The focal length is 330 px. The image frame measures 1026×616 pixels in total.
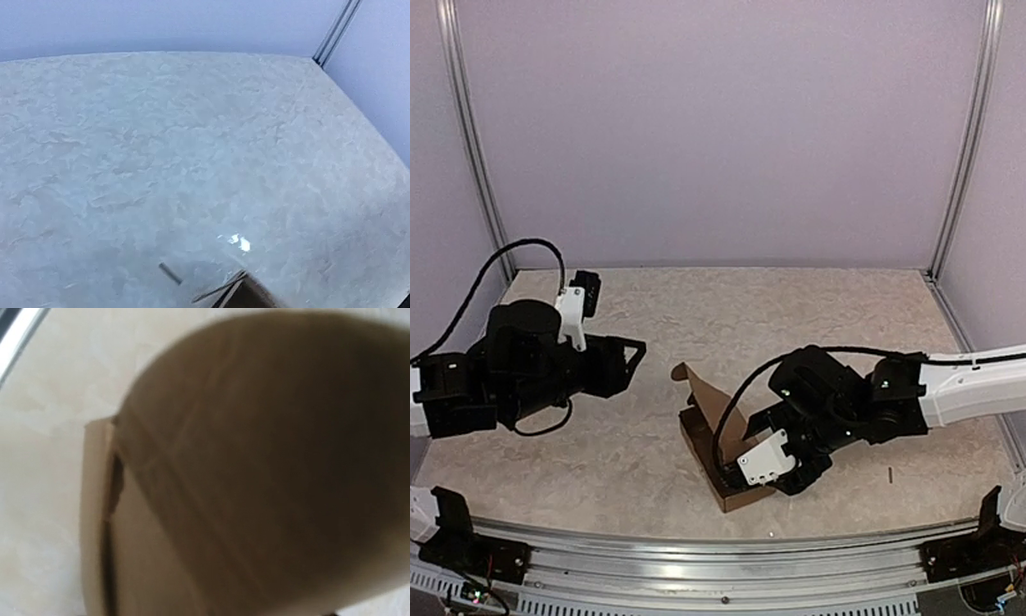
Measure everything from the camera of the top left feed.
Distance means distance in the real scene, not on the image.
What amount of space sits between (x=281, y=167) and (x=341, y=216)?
0.121m

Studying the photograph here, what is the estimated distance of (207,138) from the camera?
1.645 feet

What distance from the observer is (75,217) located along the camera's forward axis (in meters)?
0.350

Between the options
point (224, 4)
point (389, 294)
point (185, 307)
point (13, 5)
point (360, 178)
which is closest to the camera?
point (185, 307)

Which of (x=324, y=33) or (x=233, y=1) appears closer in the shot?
(x=233, y=1)

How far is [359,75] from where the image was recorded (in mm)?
801

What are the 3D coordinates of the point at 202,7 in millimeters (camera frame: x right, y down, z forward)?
(-5, -291, 615)

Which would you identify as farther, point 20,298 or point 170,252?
point 170,252

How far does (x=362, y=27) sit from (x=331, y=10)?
0.093 m

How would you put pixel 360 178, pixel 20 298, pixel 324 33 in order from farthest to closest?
1. pixel 324 33
2. pixel 360 178
3. pixel 20 298

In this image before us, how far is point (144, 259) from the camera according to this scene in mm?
343

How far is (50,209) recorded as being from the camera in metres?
0.346

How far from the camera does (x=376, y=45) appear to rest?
739 mm

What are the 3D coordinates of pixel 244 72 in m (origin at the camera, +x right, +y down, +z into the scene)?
(0.082, -0.169, 0.673)

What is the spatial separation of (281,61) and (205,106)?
1.042ft

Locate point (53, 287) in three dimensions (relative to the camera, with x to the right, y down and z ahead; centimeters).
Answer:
(-15.1, 13.3, 28.9)

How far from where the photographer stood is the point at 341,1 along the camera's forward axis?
751mm

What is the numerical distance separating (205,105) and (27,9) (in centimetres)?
34.6

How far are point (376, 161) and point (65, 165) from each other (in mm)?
567

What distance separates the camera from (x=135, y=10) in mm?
560

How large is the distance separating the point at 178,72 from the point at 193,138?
0.172m

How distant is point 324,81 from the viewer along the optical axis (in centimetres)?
77.4

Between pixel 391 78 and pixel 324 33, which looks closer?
pixel 391 78
